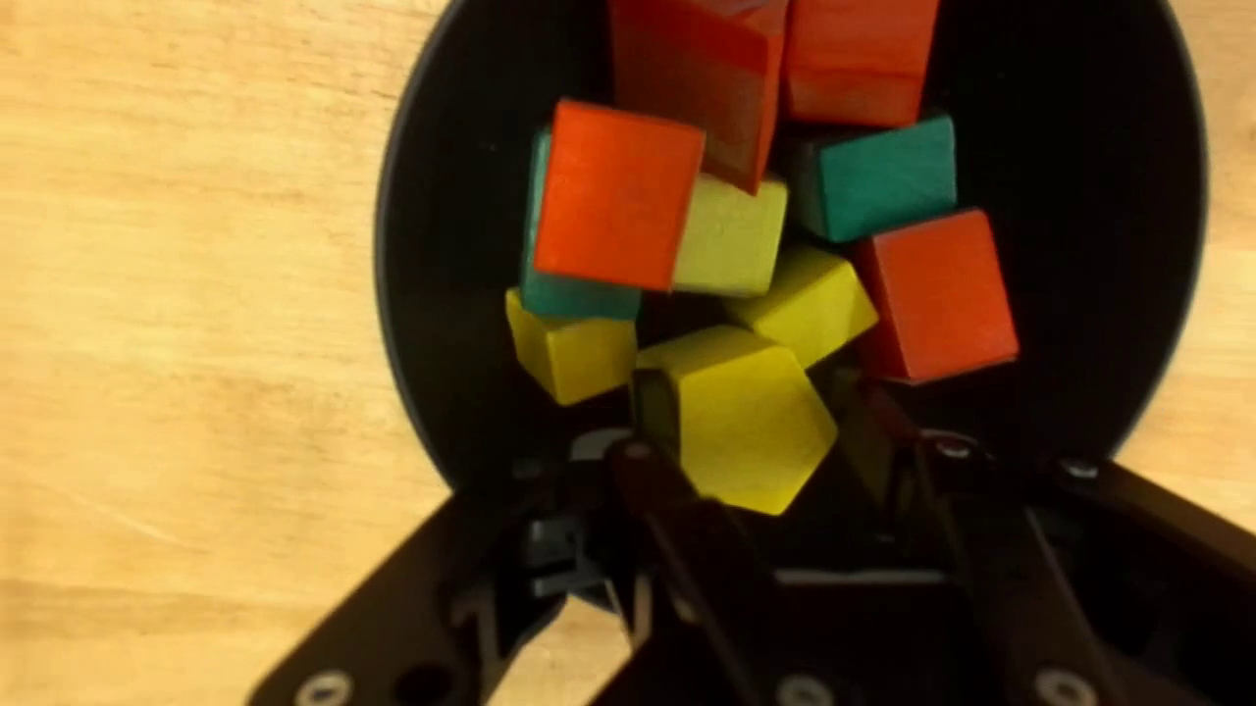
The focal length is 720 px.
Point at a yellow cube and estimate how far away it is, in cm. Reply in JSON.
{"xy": [812, 312], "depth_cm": 16.7}
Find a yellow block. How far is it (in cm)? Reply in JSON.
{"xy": [757, 425], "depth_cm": 15.7}
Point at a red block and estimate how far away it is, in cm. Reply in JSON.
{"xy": [944, 334], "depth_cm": 16.6}
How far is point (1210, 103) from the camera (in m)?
0.21
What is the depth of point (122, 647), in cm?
22.8
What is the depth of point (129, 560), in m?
0.22
